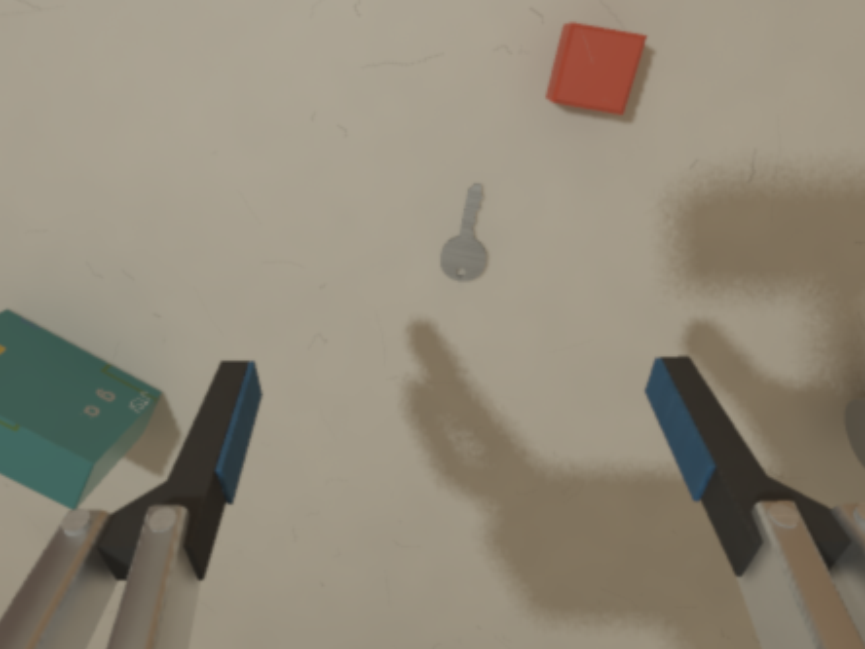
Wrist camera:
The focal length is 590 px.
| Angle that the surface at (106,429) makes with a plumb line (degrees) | 0 degrees |
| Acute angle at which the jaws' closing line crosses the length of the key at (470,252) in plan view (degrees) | 72 degrees |
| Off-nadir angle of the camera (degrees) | 25 degrees |
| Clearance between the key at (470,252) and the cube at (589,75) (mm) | 38 millimeters |
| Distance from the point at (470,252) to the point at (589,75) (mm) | 79 millimeters |
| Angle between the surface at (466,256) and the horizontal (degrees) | 0 degrees |
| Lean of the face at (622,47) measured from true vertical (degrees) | 90 degrees |
